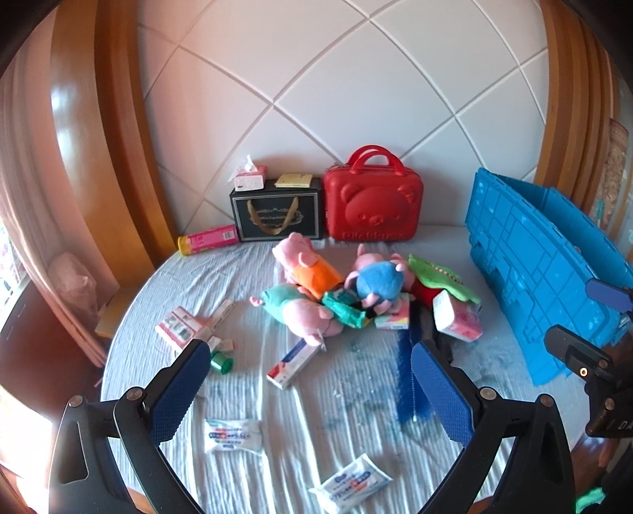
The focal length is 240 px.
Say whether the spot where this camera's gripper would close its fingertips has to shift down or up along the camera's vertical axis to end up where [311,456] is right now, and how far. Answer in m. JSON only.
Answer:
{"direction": "down", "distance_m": 0.288}

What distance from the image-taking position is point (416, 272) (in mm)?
524

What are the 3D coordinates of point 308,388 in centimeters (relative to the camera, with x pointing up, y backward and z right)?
(-23.0, -43.9, -0.7)

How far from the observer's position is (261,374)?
1.507ft

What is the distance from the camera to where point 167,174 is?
0.75m

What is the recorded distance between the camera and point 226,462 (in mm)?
319

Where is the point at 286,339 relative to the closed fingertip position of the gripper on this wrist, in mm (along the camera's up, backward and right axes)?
(-119, -394, -57)

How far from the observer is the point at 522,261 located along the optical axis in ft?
1.33

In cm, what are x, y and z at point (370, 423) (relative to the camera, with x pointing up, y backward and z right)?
(-28.2, -37.7, 10.6)

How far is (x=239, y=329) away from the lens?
550mm

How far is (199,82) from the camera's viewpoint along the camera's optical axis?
54.0cm

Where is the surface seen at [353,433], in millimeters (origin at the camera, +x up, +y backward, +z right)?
(-294, -363, 74)

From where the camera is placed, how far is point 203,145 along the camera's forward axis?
0.69m

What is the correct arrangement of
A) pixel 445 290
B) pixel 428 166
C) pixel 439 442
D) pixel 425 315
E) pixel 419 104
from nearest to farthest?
pixel 439 442
pixel 445 290
pixel 425 315
pixel 419 104
pixel 428 166

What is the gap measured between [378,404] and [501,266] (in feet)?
1.47

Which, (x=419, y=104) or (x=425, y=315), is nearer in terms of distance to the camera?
(x=425, y=315)

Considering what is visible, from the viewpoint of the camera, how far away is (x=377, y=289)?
475 mm

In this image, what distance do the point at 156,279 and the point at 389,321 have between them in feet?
2.33

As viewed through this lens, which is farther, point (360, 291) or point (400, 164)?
point (400, 164)

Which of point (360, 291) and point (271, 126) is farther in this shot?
point (271, 126)

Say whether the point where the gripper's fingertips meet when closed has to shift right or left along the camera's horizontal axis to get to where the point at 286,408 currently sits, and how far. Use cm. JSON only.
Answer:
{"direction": "left", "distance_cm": 5.0}

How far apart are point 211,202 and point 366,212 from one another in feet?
1.86

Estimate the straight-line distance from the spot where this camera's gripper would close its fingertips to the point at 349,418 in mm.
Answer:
357

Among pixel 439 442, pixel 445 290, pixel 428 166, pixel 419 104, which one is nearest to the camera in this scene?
pixel 439 442

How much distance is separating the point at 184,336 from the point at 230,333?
0.369 ft

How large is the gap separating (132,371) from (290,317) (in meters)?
0.43

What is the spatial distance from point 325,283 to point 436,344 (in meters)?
0.29
